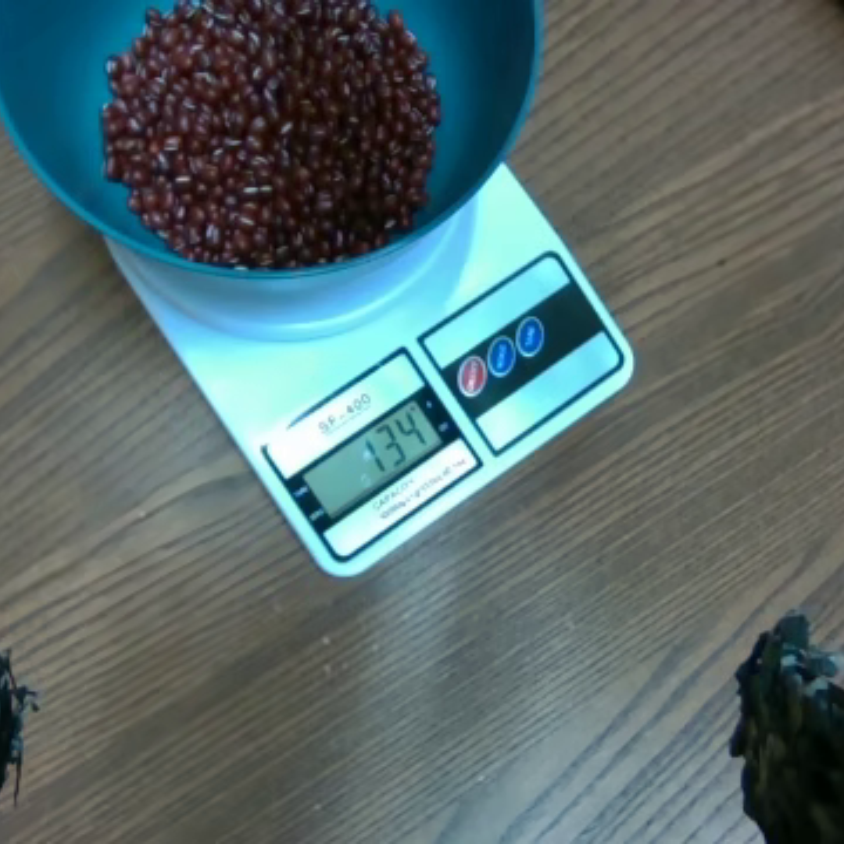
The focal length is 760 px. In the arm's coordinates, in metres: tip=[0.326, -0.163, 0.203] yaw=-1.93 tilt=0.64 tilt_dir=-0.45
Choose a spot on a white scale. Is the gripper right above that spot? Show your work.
White scale: pixel (538, 259)
Spot straight below the gripper: (347, 605)
Gap right in the image ≈ 0.072 m
Gap up in the image ≈ 0.137 m
Image right, in the arm's axes = (cos(yaw), sin(yaw)) = (cos(-1.93), sin(-1.93)) = (-0.352, -0.936)
Image up, in the arm's axes = (-sin(yaw), cos(yaw)) = (0.936, -0.352)
Move = gap right * image right + gap up * image up = 0.072 * (-0.352, -0.936) + 0.137 * (0.936, -0.352) = (0.103, -0.116) m
New position = tip + move = (0.326, -0.163) + (0.103, -0.116) = (0.429, -0.279) m
Length of the move = sqrt(0.103^2 + (-0.116)^2) = 0.155 m
Lined up (within 0.02 m)? 0.155 >= 0.02, so no
